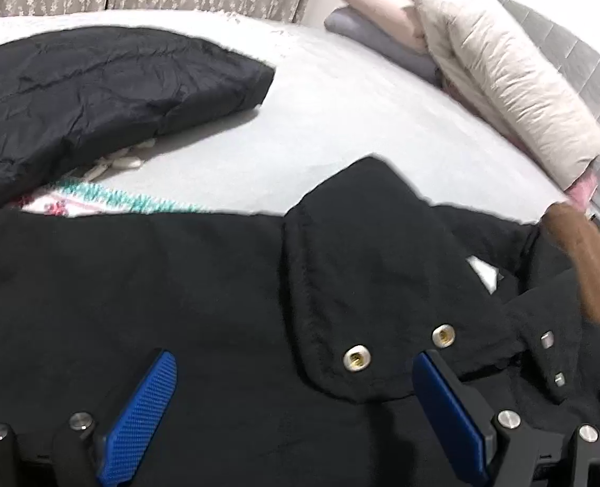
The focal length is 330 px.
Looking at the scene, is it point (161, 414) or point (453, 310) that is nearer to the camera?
point (161, 414)

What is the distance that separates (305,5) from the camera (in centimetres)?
207.1

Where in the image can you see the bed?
(358,110)

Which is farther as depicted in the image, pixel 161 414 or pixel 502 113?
pixel 502 113

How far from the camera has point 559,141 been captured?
0.802 m

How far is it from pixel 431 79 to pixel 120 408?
4.443 ft

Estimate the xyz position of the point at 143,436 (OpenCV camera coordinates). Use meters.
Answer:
(-0.044, 0.053, 0.071)

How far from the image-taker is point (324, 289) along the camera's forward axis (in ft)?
0.443

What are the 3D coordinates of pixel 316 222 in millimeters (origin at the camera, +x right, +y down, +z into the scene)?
(8, -10, 151)

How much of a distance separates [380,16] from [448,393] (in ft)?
4.660

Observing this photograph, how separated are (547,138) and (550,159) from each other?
7.3 centimetres

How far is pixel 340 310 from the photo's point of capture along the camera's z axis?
132mm

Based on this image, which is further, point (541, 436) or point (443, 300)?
point (443, 300)

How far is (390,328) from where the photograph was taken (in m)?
0.131

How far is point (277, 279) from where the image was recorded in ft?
0.465

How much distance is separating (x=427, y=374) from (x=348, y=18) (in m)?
1.593

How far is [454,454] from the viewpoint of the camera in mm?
66

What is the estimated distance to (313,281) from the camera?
0.136 metres
